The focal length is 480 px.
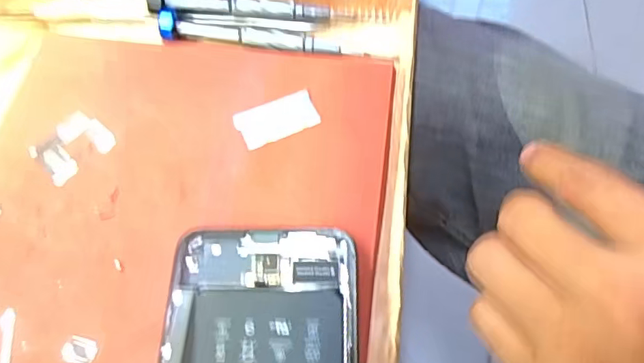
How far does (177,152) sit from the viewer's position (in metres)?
0.232

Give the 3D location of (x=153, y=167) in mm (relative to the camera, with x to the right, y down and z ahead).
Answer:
(-80, -7, 229)

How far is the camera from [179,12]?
266mm

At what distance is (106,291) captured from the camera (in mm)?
205

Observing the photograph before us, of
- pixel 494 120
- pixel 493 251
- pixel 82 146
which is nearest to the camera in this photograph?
pixel 493 251

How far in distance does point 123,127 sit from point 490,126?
23.3cm

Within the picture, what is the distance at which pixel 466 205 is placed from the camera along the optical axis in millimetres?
370

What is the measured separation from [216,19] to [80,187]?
116mm

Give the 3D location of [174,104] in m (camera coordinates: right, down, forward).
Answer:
(-0.075, -0.039, 0.245)

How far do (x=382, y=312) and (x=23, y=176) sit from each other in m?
0.179

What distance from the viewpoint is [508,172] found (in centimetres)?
34.2

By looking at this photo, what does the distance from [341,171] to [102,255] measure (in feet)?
0.367

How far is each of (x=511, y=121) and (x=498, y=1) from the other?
41.51 inches

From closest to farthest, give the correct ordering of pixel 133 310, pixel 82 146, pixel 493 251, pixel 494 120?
1. pixel 493 251
2. pixel 133 310
3. pixel 82 146
4. pixel 494 120

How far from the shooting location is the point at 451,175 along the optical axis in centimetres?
35.7

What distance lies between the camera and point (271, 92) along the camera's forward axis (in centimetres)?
24.8

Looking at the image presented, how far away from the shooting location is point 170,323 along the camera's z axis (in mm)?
190

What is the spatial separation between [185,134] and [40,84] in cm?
8.8

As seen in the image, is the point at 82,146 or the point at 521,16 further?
the point at 521,16

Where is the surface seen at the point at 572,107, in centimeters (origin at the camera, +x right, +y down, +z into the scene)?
(16.9, -5.0, 32.6)

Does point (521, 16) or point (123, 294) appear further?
point (521, 16)

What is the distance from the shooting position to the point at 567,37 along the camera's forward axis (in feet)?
4.118
